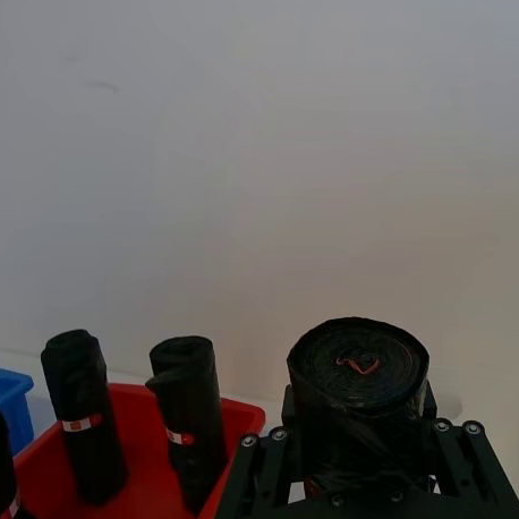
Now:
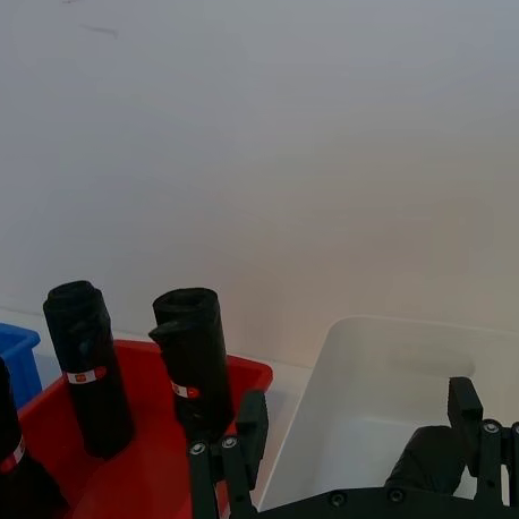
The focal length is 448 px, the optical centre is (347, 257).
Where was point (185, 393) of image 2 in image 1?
[179, 440]
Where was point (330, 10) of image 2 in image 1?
[319, 72]
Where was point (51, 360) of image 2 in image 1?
[43, 403]
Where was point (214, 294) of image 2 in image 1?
[209, 342]
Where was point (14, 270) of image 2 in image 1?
[7, 311]
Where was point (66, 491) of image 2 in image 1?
out of view
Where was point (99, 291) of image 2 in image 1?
[96, 340]
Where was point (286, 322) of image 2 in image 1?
[277, 362]
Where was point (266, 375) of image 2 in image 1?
[259, 418]
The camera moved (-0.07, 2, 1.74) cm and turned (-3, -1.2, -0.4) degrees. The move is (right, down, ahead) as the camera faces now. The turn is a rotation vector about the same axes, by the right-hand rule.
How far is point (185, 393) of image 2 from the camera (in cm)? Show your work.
In image 1: (179, 440)
Lens distortion: small
Without the rotation = (179, 440) rotated by (3, 1.2, 0.4) degrees = (192, 411)
Parallax in y = 411 - 393 = 18 px
Pixels from centre = 411 - 257 = 154 px
Depth = (focal length * move down - pixels from centre * move ahead) / parallax = (448 * 2 - 154 * 1.74) / 18 = (896 - 267.96) / 18 = 628.04 / 18 = 34.9 cm
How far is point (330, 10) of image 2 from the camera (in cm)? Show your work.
In image 1: (319, 72)
Lens distortion: small
Without the rotation = (319, 72) rotated by (3, 1.2, 0.4) degrees = (329, 44)
Parallax in y = 44 - 10 = 34 px
Pixels from centre = 44 - 257 = -213 px
Depth = (focal length * move down - pixels from centre * move ahead) / parallax = (448 * 2 - (-213) * 1.74) / 34 = (896 - (-370.62)) / 34 = 1266.62 / 34 = 37.3 cm
